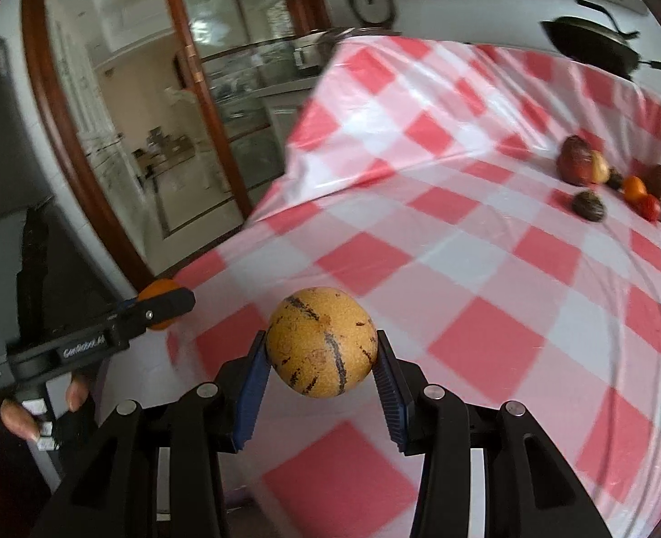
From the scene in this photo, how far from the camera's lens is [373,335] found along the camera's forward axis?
0.107m

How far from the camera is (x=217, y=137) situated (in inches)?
50.21

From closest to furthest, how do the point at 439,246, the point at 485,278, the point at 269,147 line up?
1. the point at 485,278
2. the point at 439,246
3. the point at 269,147

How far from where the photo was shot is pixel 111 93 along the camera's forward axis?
195.7cm

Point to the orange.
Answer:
[159,289]

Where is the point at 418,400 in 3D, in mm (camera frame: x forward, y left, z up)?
(75, -27, -39)

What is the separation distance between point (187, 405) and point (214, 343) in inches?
4.78

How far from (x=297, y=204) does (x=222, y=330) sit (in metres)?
0.156

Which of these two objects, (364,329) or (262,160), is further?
(262,160)

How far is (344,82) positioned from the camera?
10.44 inches

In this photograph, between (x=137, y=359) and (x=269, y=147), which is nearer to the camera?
(x=137, y=359)

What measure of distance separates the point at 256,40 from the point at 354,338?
171.4cm

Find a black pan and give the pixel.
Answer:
(592, 43)

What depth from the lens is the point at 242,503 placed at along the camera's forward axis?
9.6cm

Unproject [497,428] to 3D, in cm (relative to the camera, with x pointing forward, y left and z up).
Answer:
(6.2, -5.0, -4.7)

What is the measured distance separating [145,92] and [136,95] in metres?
0.112

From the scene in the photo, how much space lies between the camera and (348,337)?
0.100m

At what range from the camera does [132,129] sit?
2.349 m

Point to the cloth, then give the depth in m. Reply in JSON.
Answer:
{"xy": [456, 259], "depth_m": 0.193}

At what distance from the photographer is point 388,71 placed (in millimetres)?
274
